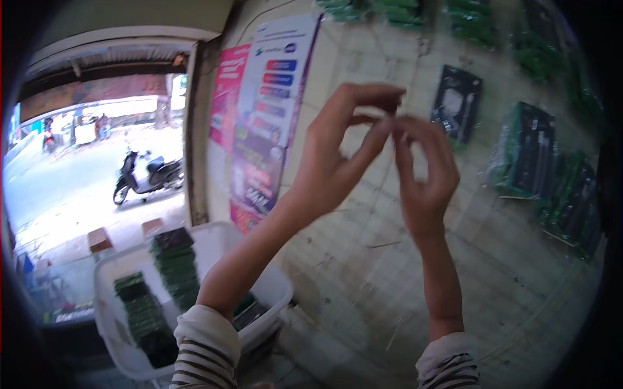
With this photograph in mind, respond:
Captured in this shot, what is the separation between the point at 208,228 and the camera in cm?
82.1

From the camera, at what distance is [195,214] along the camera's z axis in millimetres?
1479

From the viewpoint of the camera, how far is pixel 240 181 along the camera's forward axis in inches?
39.26

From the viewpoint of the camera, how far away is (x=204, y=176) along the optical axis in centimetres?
134.2

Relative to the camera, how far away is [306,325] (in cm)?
91.9

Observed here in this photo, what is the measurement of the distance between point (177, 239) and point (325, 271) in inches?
23.28

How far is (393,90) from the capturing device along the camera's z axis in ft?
0.406

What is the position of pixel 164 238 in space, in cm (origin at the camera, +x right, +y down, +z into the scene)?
(-55.8, 19.6, 60.1)

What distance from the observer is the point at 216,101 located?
3.468 feet

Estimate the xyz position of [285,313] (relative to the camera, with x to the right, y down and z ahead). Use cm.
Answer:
(-14.9, 78.8, 105.3)

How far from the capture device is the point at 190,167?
4.232 ft

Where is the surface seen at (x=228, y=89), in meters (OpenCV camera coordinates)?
(-0.450, -0.543, 0.946)

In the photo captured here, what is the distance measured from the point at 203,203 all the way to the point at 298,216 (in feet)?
5.091

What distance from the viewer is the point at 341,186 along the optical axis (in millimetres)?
155
